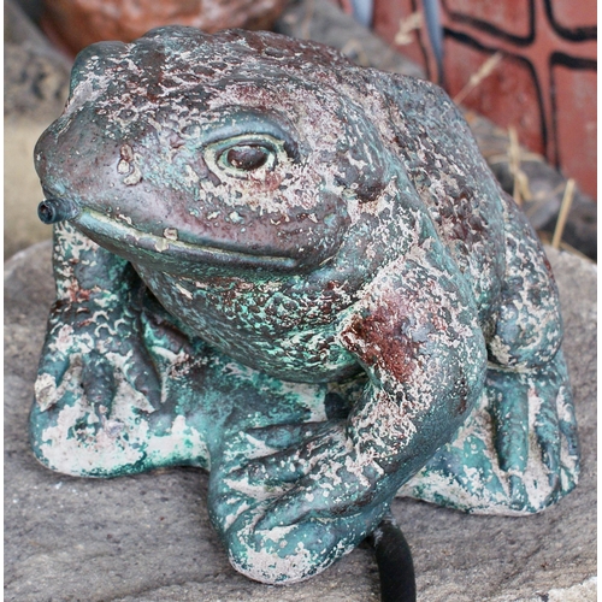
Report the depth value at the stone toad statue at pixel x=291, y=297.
Estimated at 0.579m.
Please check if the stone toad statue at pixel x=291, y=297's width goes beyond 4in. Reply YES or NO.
YES.
